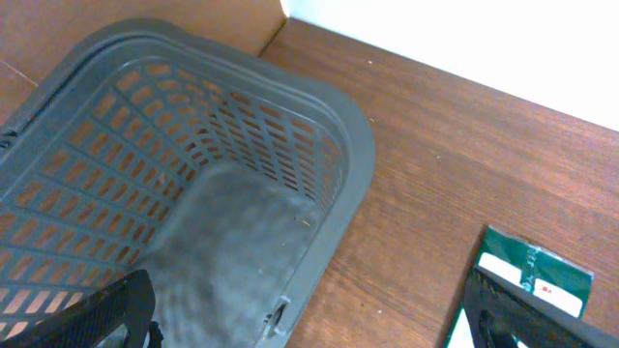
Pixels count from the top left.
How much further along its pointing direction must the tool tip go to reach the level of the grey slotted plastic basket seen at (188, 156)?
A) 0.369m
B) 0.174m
A) 0.369m
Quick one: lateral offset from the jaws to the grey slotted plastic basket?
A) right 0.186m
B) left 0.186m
B) left 0.186m
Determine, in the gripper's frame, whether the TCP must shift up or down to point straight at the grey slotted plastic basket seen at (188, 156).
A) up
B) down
B) down
